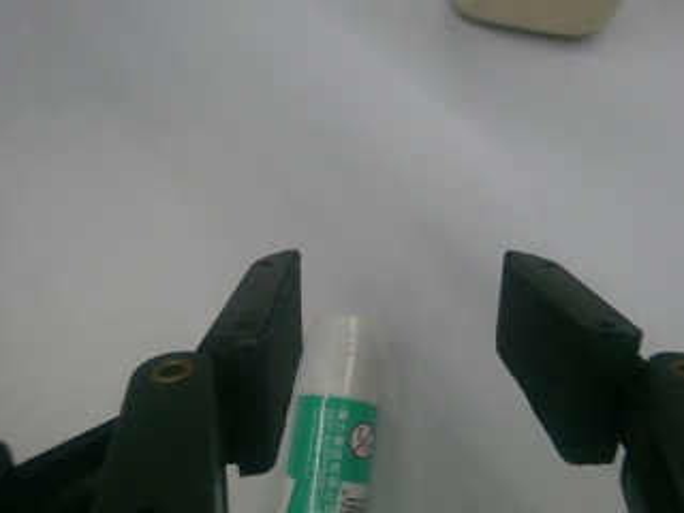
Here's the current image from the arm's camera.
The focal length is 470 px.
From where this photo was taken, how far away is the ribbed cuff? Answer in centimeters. Can't see any ribbed cuff
